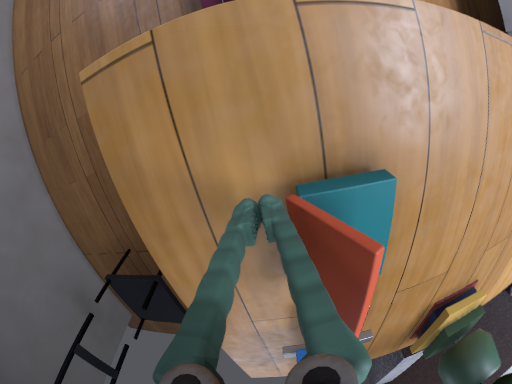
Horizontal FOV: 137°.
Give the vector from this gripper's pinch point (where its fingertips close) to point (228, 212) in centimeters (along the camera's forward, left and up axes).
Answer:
(6.7, 3.4, -0.7)

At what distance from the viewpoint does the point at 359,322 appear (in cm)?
14.3

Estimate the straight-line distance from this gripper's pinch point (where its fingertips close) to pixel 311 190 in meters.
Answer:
0.053

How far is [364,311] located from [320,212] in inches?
3.54

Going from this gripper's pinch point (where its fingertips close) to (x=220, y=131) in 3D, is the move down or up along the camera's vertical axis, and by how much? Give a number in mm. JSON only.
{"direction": "up", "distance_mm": 75}

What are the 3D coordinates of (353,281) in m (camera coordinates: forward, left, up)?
(0.134, -0.071, -0.065)

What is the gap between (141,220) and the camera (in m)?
0.251

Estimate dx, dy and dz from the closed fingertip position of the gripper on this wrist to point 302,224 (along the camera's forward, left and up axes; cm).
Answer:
(0.4, -3.7, -1.2)

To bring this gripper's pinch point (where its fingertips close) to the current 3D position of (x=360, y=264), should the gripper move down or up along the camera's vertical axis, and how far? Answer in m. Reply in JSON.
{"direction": "down", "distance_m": 0.031}

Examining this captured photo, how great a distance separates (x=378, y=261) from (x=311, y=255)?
0.254 feet

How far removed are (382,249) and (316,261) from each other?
7.8 cm

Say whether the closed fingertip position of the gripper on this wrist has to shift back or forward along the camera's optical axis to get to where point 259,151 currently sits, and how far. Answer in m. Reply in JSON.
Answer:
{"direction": "forward", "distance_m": 0.034}

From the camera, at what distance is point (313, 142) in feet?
0.659

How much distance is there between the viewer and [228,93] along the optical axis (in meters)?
0.182

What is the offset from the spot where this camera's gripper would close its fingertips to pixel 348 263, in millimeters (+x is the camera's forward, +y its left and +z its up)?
(-39, -62, -34)

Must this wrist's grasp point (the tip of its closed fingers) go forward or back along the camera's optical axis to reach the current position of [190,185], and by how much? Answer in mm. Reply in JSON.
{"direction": "forward", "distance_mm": 53}

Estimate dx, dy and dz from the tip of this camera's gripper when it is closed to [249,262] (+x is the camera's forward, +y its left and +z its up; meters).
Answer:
(0.102, 0.011, -0.078)

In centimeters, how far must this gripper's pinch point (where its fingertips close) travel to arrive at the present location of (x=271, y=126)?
8.2

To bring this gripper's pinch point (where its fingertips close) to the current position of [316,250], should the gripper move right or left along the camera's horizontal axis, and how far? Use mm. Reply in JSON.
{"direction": "right", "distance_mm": 48}

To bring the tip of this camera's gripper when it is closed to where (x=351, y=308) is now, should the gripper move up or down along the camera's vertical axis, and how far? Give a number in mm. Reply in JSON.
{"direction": "down", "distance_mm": 81}
